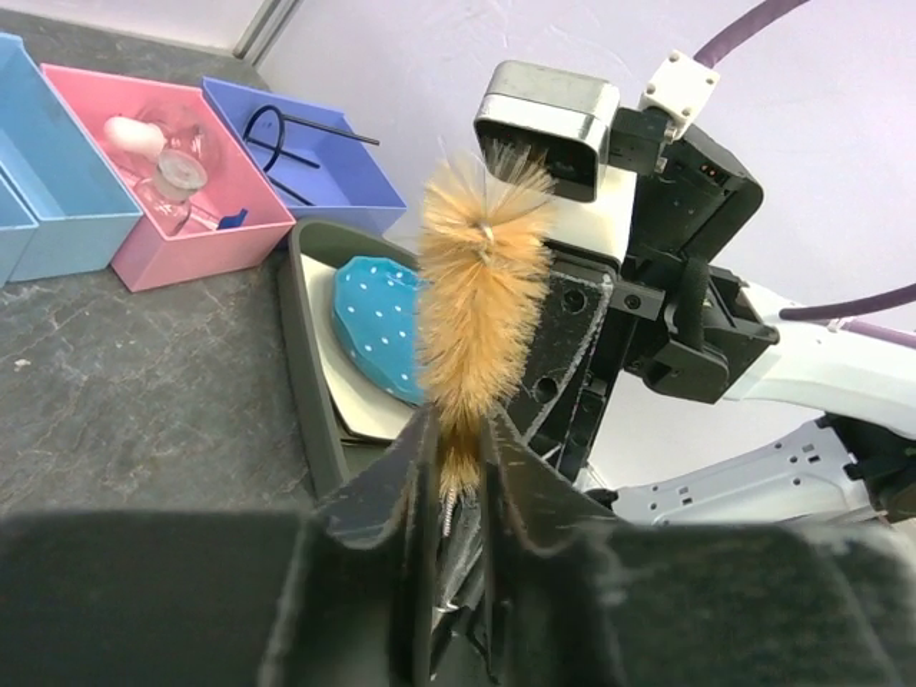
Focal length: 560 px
How much more must the gripper move forward for its fingers to be level with the pink bin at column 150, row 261?
About 24.5 centimeters.
Tell me whether the pink bin sits left of the fingers.
Yes.
So if I just push forward from here, do I pass within 2 centimeters of the brush?
No.
